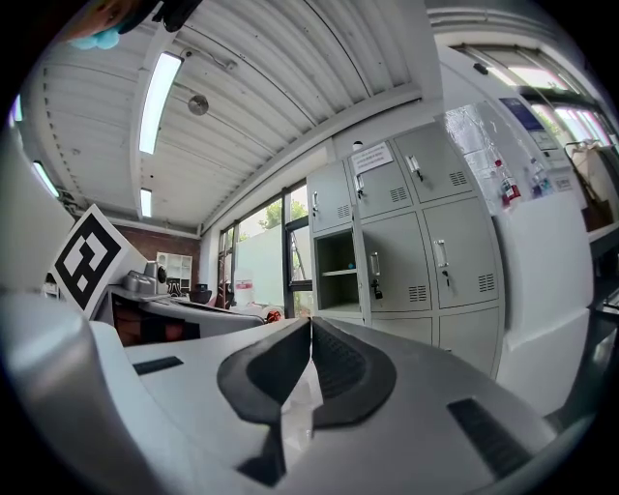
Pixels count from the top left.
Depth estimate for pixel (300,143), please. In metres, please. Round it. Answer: 1.60 m.
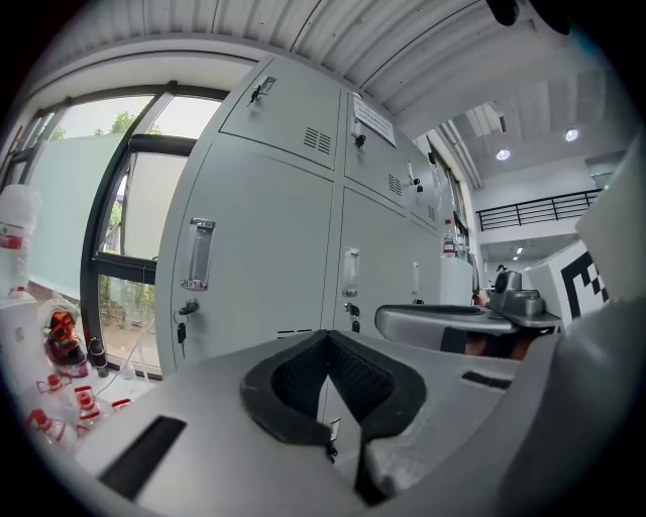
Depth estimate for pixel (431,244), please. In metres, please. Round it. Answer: 0.56 m.
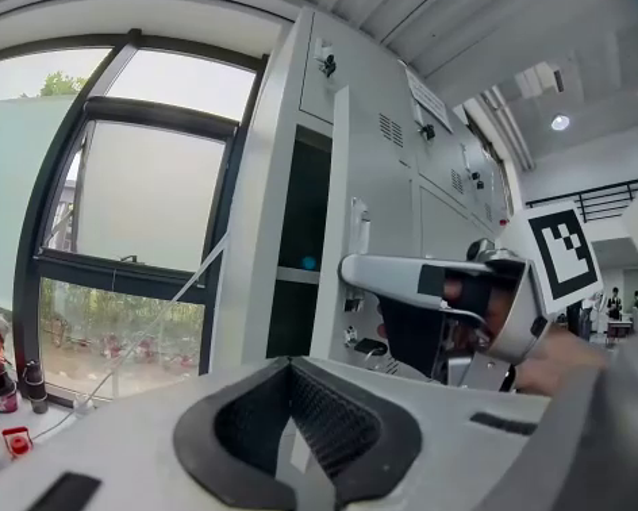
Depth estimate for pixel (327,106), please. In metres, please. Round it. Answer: 0.31 m.
